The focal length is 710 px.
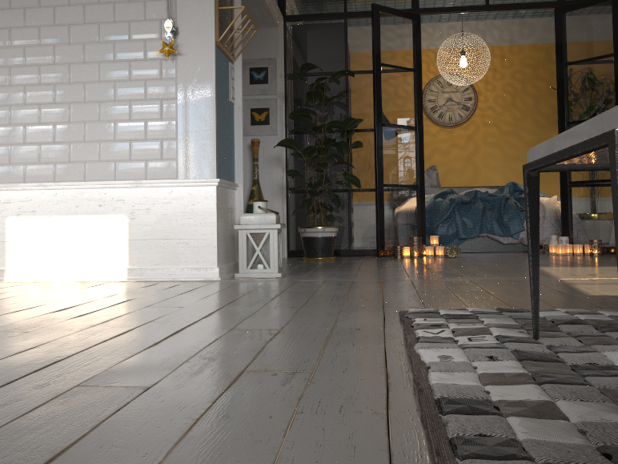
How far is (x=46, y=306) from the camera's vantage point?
293 cm

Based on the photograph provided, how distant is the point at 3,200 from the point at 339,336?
3005 millimetres

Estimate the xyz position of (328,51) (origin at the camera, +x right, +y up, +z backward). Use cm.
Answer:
(19, 177, -686)

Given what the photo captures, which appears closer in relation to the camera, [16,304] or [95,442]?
[95,442]

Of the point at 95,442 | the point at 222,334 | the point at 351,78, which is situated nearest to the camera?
the point at 95,442

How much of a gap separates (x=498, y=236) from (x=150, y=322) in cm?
531

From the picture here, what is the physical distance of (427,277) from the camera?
162 inches

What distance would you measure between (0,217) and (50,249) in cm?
38

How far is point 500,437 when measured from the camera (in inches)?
40.5

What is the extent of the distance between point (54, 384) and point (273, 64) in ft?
18.4

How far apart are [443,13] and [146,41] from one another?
11.7 ft

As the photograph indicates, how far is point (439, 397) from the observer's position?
1.26 metres

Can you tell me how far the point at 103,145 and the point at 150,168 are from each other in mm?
322

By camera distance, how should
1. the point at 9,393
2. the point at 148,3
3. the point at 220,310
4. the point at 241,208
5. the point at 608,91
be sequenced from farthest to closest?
the point at 608,91, the point at 241,208, the point at 148,3, the point at 220,310, the point at 9,393

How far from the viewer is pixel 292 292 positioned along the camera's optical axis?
3.37m

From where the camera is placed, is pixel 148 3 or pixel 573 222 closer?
pixel 148 3

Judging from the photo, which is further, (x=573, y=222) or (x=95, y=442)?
(x=573, y=222)

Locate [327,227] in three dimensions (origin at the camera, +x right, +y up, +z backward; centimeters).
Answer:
(15, 4, -610)

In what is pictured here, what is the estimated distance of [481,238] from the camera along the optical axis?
723cm

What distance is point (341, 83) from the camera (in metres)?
6.86

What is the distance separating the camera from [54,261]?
14.0 feet

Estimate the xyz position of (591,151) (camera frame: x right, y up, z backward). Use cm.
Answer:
(52, 15, -130)

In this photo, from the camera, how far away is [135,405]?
1.29 m
